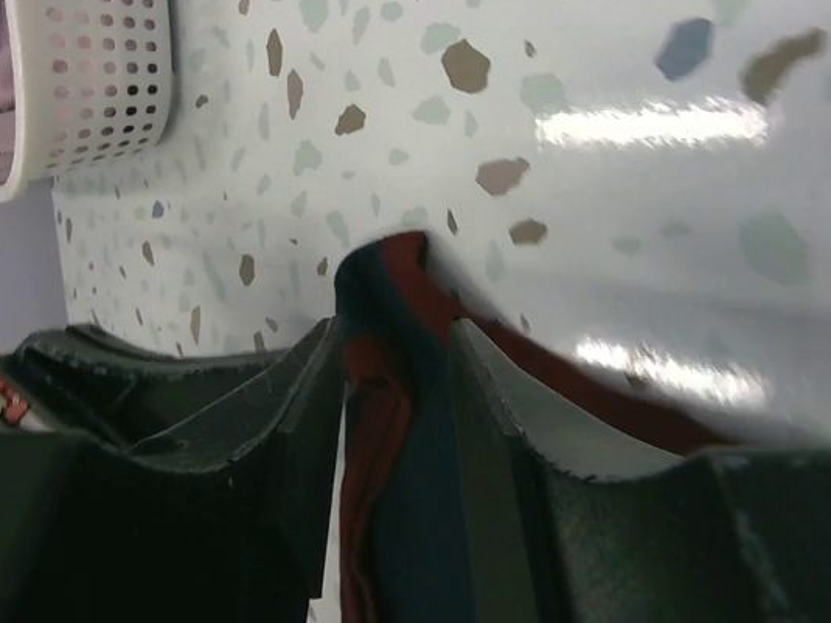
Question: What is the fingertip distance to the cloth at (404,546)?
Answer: The gap is 14.9 centimetres.

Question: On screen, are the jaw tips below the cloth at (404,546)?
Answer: No.

